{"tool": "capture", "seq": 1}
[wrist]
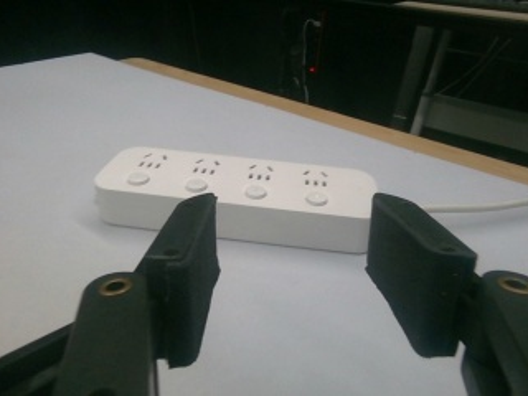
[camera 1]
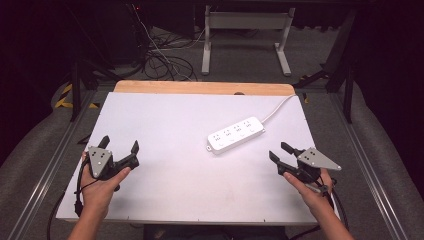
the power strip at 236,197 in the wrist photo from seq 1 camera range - 9 inches.
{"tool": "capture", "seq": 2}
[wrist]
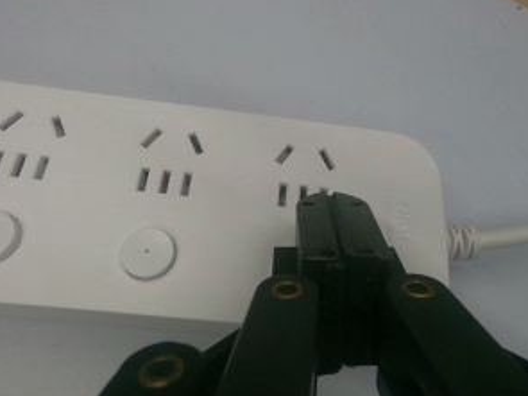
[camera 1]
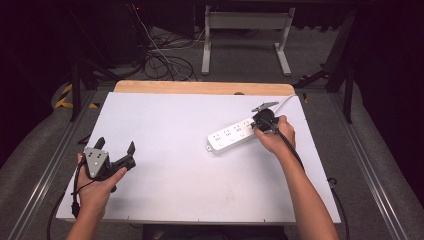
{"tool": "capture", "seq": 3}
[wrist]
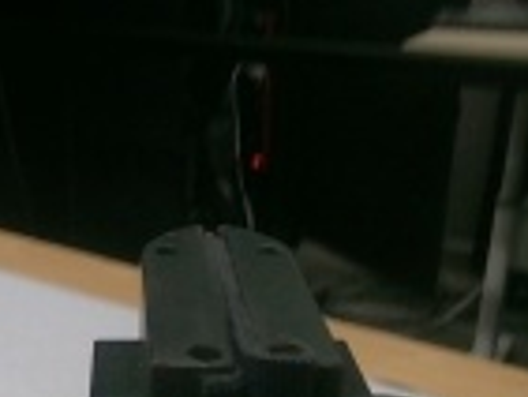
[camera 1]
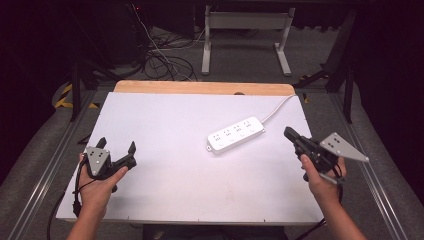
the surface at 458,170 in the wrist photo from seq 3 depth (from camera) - 81 inches.
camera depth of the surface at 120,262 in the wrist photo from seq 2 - 4 inches.
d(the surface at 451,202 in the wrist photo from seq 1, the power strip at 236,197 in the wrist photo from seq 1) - 8 inches.
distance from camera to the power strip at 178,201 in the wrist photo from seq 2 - 5 inches.
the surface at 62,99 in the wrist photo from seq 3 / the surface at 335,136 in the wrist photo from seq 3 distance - 30 inches.
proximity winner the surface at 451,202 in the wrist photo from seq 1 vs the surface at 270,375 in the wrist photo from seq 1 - The surface at 270,375 in the wrist photo from seq 1.
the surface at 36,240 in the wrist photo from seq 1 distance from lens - 9 inches.
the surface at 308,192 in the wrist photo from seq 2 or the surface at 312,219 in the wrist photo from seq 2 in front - The surface at 312,219 in the wrist photo from seq 2.
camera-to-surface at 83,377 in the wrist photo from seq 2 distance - 5 inches.
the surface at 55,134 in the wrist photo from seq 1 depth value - 14 inches.
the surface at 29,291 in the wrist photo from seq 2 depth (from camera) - 4 inches.
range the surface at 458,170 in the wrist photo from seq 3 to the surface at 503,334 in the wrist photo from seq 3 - 16 inches.
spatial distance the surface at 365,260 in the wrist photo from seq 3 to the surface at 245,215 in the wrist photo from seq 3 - 13 inches.
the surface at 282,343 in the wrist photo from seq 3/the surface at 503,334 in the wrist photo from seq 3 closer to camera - The surface at 282,343 in the wrist photo from seq 3.
